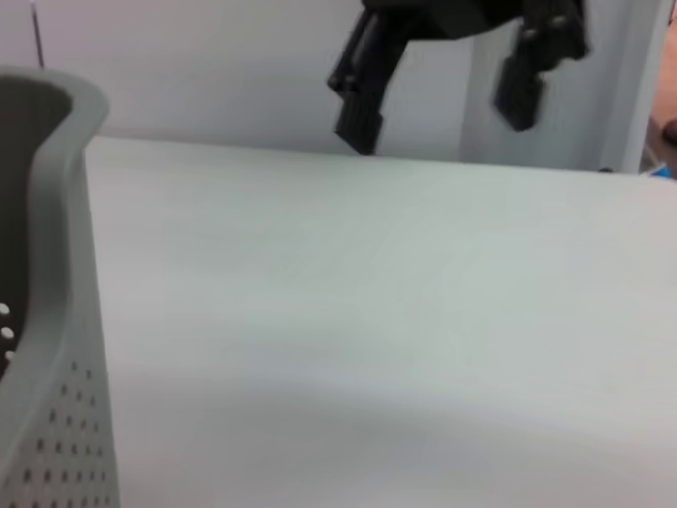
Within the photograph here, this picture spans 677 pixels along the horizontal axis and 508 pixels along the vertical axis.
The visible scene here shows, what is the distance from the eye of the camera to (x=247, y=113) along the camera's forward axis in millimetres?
724

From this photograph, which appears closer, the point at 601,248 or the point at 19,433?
the point at 19,433

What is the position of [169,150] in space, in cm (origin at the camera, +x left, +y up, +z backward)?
(15.4, 9.4, -69.6)

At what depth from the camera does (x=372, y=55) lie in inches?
13.39

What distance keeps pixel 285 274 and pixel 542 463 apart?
21.4 cm

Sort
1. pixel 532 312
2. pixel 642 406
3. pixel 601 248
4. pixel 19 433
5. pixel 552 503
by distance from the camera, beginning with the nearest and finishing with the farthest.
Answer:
pixel 19 433, pixel 552 503, pixel 642 406, pixel 532 312, pixel 601 248

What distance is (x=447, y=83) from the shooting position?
2.351 ft

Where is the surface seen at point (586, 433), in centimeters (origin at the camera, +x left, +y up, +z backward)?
(-12.3, -8.9, -38.3)

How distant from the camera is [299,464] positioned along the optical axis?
355 mm

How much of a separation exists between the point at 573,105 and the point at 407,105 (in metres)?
0.181

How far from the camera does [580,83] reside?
77.7 cm

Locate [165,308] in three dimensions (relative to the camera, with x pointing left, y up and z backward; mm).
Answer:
(106, -34, -467)

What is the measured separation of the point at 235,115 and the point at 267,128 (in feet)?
0.103

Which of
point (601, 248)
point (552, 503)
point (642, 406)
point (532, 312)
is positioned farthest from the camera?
point (601, 248)

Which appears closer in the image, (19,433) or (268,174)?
(19,433)

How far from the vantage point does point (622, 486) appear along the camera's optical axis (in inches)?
13.88

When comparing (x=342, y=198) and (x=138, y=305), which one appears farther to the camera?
(x=342, y=198)

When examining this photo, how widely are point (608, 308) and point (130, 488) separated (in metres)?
0.310

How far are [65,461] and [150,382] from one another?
0.210 m

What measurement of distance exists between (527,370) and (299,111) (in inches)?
15.18

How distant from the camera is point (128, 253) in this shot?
525 mm

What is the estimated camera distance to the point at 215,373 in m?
0.412

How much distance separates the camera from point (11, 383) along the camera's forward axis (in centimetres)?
15.4
